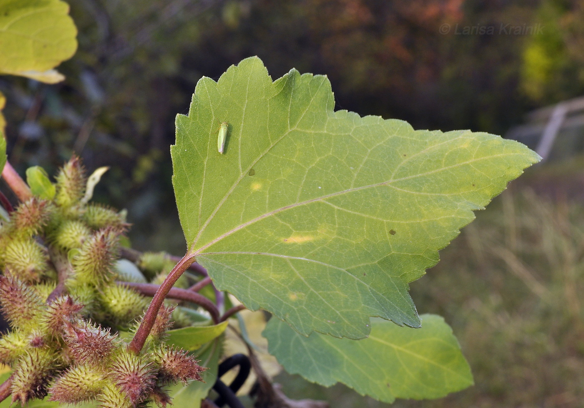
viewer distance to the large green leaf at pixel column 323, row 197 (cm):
20.8
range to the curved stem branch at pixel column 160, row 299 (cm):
18.9
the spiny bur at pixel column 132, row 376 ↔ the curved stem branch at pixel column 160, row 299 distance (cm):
2.2
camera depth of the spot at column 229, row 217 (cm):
21.3
